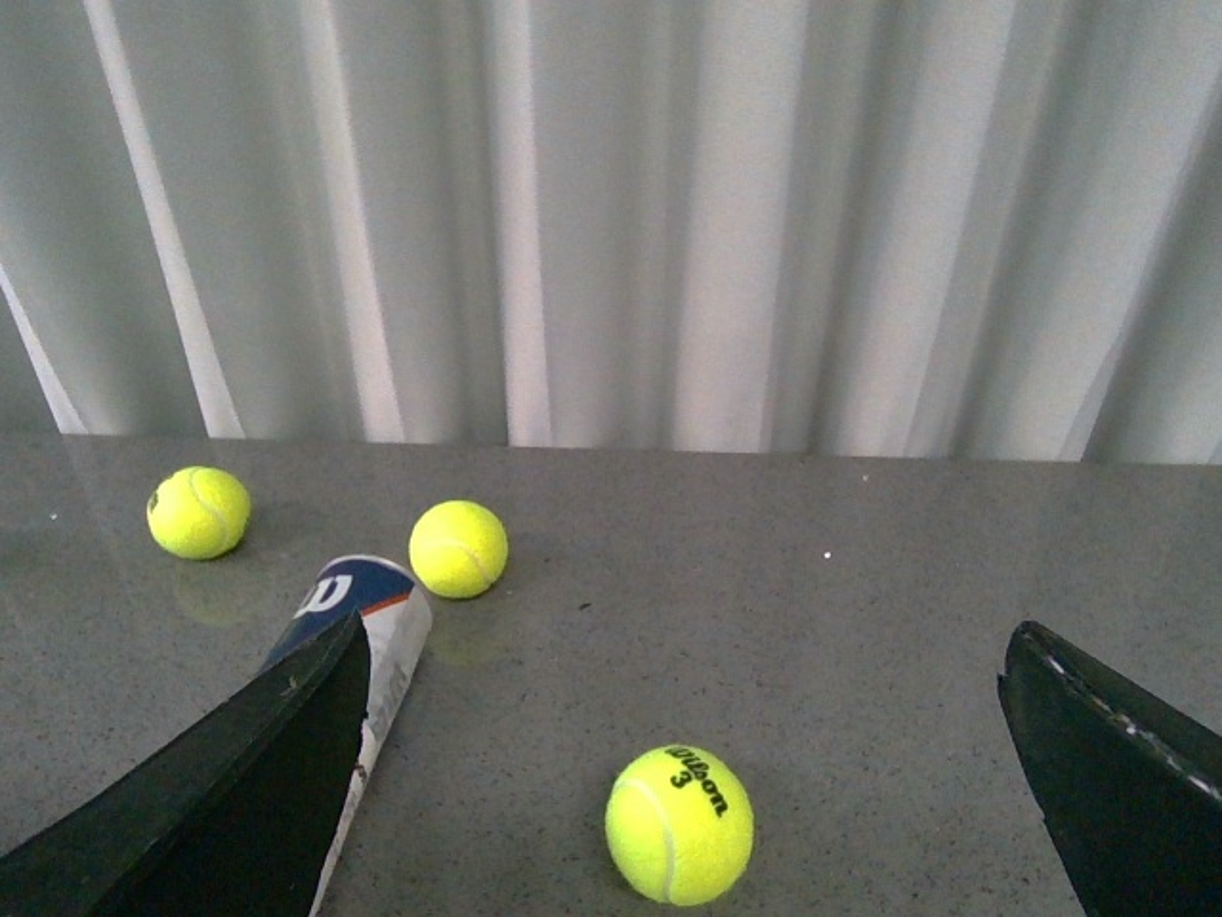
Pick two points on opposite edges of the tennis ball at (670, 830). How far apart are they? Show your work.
Real size ≈ 6.5 cm
Edges: (614, 859), (745, 793)
Apparent size = sqrt((745 - 614)^2 + (859 - 793)^2) = 147 px
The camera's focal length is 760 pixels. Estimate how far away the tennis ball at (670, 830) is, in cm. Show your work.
Depth = focal length * real size / apparent size = 760 * 6.5 / 147 = 33.6 cm
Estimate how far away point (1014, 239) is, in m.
0.66
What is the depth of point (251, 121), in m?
0.61
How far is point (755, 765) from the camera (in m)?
0.42
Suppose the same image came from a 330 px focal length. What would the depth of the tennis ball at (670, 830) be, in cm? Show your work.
Depth = focal length * real size / apparent size = 330 * 6.5 / 147 = 14.6 cm
